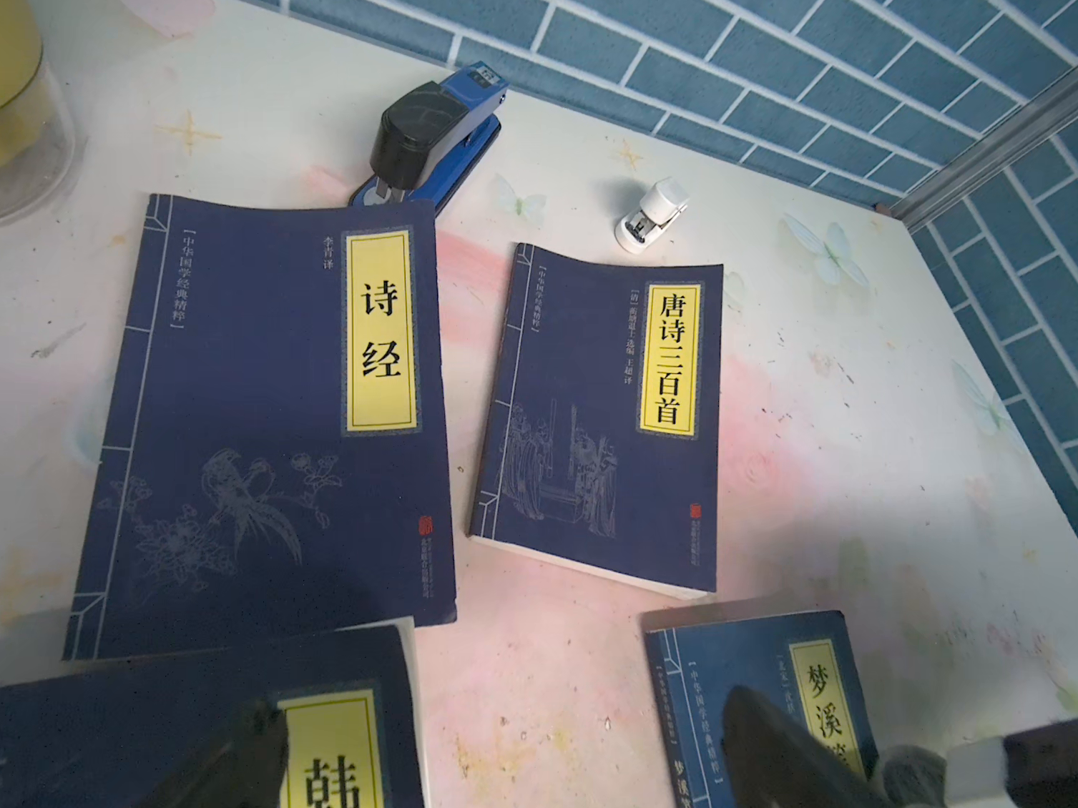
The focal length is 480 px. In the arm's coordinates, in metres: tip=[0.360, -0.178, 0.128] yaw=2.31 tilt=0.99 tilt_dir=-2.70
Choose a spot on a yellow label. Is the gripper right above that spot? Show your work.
Yellow label: at (383, 388)
Where the gripper would land: (427, 695)
Error right in the image ≈ -0.019 m
Error up in the image ≈ 0.110 m
Image right, in the arm's axes = (cos(yaw), sin(yaw)) = (cos(2.31), sin(2.31)) = (-0.674, 0.739)
Image up, in the arm's axes = (-sin(yaw), cos(yaw)) = (-0.739, -0.674)
Move = error right × image right + error up × image up = -0.019 × (-0.674, 0.739) + 0.110 × (-0.739, -0.674) = (-0.068, -0.088) m
New position = tip + move = (0.360, -0.178) + (-0.068, -0.088) = (0.292, -0.266) m
Length of the move = √((-0.068)² + (-0.088)²) = 0.111 m
Lined up (within 0.02 m)? 0.111 ≥ 0.02, so no
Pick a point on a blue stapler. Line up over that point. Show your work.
Blue stapler: at (440, 126)
Where the gripper would land: (427, 695)
Error right in the image ≈ -0.011 m (as if seen from straight overhead; perspective puts the point's pixel right of the landing spot)
Error up in the image ≈ 0.232 m
Image right, in the arm's axes = (cos(yaw), sin(yaw)) = (cos(2.31), sin(2.31)) = (-0.674, 0.739)
Image up, in the arm's axes = (-sin(yaw), cos(yaw)) = (-0.739, -0.674)
Move = error right × image right + error up × image up = -0.011 × (-0.674, 0.739) + 0.232 × (-0.739, -0.674) = (-0.164, -0.164) m
New position = tip + move = (0.360, -0.178) + (-0.164, -0.164) = (0.196, -0.342) m
Length of the move = √((-0.164)² + (-0.164)²) = 0.232 m
Lined up before the move (within 0.02 m)? 0.232 ≥ 0.02, so no
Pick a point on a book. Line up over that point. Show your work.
Book: at (597, 483)
Where the gripper would land: (427, 695)
Error right in the image ≈ 0.098 m
Error up in the image ≈ 0.090 m
Image right, in the arm's axes = (cos(yaw), sin(yaw)) = (cos(2.31), sin(2.31)) = (-0.674, 0.739)
Image up, in the arm's axes = (-sin(yaw), cos(yaw)) = (-0.739, -0.674)
Move = error right × image right + error up × image up = 0.098 × (-0.674, 0.739) + 0.090 × (-0.739, -0.674) = (-0.133, 0.012) m
New position = tip + move = (0.360, -0.178) + (-0.133, 0.012) = (0.227, -0.166) m
Length of the move = √((-0.133)² + 0.012²) = 0.134 m
Lined up before the move (within 0.02 m)? 0.134 ≥ 0.02, so no
